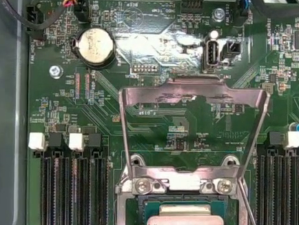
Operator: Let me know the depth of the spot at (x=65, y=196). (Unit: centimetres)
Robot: 15.7 cm
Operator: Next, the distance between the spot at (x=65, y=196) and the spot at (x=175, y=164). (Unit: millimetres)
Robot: 66 mm
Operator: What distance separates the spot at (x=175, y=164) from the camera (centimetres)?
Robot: 15.8 cm
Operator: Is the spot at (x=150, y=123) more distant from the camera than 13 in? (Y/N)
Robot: N
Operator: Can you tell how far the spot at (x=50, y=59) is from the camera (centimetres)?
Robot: 16.7 cm
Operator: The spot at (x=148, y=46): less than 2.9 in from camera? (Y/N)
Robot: N
